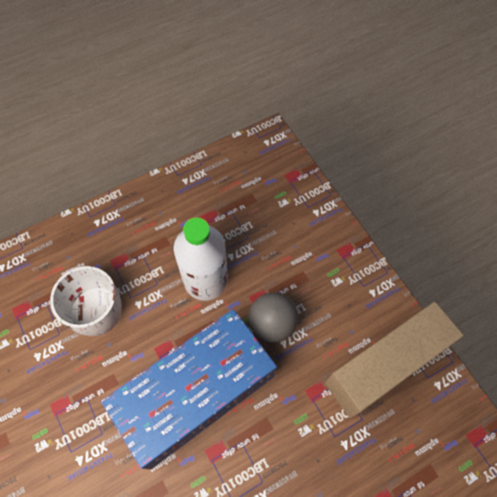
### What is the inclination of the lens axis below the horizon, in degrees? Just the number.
66

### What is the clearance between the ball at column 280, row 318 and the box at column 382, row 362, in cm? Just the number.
7.3

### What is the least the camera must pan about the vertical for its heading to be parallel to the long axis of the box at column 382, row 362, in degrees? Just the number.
55

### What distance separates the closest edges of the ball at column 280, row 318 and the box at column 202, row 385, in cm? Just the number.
1.0

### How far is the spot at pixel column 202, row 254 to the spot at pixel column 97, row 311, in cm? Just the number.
20.3

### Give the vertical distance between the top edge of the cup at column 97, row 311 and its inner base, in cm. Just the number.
6.2

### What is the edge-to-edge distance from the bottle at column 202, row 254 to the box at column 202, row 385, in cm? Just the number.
4.7

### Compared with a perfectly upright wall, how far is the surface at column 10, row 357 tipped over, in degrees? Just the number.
90

